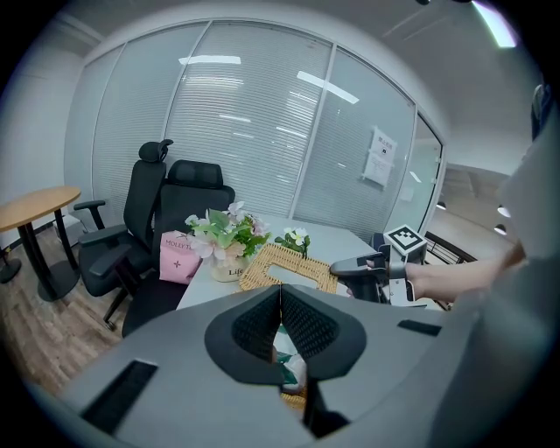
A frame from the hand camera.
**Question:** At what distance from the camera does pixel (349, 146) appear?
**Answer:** roughly 91.7 centimetres

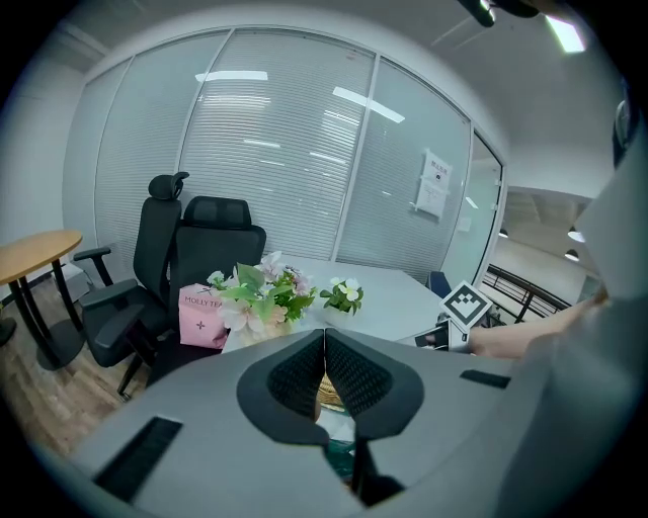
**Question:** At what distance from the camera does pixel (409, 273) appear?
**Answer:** roughly 119.1 centimetres

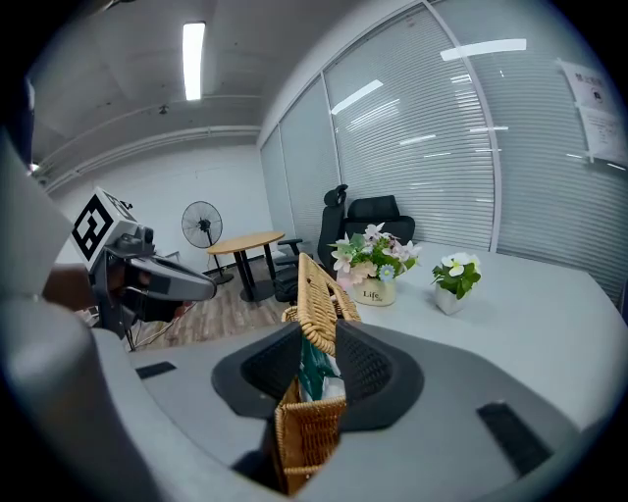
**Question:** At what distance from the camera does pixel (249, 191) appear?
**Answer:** roughly 277.1 centimetres

